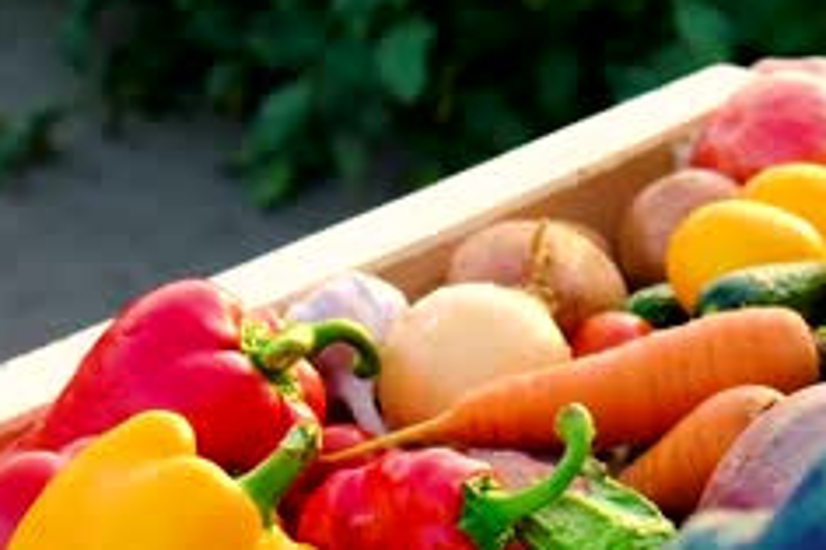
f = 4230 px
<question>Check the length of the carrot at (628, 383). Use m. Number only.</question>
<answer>0.18</answer>
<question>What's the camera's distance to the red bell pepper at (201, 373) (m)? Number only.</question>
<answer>1.50</answer>
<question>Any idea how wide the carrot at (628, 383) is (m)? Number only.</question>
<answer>0.04</answer>
